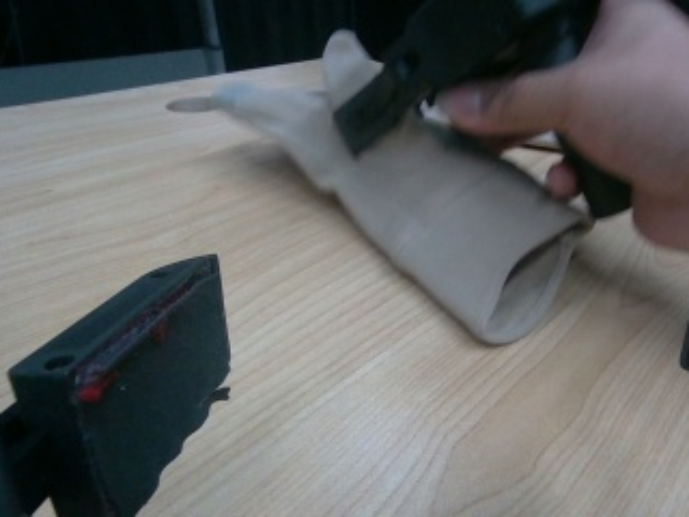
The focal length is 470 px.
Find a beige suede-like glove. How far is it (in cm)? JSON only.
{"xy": [466, 225], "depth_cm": 21.1}
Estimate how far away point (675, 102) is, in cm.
15.0
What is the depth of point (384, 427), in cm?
15.1
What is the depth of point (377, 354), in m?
0.18
